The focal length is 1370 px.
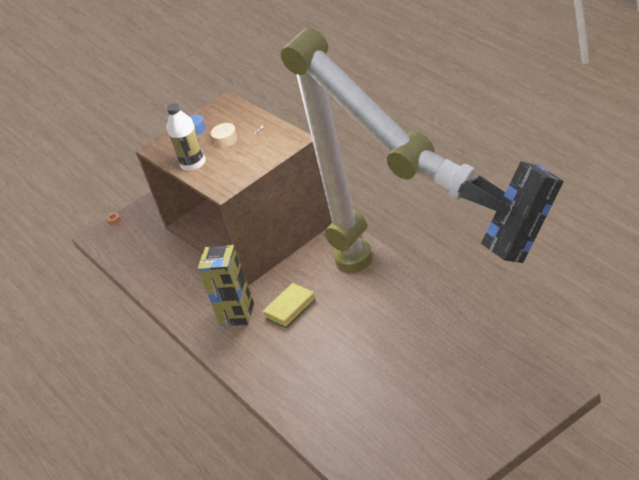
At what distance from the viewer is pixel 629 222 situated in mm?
4377

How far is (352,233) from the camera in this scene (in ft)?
10.594

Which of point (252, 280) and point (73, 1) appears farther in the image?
point (73, 1)

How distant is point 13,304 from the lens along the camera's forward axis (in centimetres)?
477.8

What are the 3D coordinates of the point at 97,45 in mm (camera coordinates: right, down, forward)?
(-981, -858, 6043)

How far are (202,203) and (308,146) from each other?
1.493 ft

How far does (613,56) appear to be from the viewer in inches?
200.22

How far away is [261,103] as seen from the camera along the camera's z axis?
5386 mm

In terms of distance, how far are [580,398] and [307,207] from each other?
2.898ft

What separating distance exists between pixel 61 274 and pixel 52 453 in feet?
2.800

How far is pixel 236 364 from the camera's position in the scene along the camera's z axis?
3143mm

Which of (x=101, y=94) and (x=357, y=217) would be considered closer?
(x=357, y=217)

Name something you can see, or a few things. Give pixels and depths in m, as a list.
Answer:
- cylinder (224, 135): 3.344 m
- bottle (184, 138): 3.260 m

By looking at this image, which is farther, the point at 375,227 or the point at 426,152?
the point at 375,227

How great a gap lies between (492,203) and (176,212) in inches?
42.31

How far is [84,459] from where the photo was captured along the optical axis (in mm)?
4127

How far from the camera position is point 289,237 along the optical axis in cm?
337.0

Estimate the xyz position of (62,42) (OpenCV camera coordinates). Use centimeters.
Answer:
(-115.0, -88.5, 613.7)
